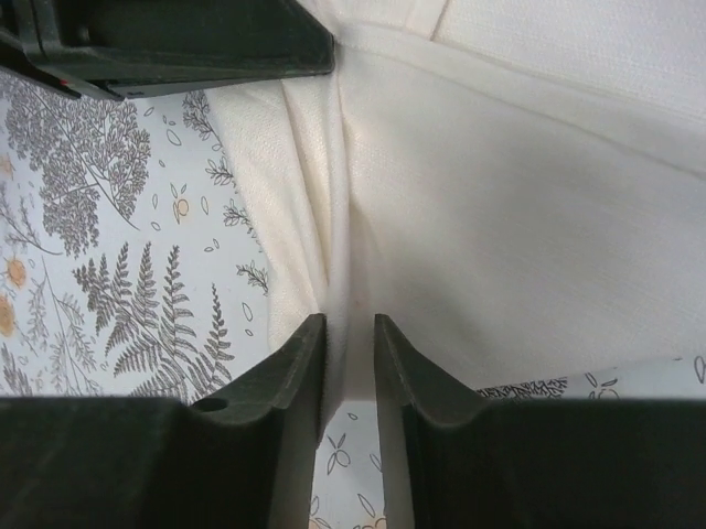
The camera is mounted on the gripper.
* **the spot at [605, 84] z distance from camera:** 11.9 cm
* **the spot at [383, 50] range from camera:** 14.3 cm
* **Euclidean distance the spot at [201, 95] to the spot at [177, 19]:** 6.0 cm
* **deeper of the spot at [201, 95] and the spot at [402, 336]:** the spot at [201, 95]
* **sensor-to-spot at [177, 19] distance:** 12.9 cm
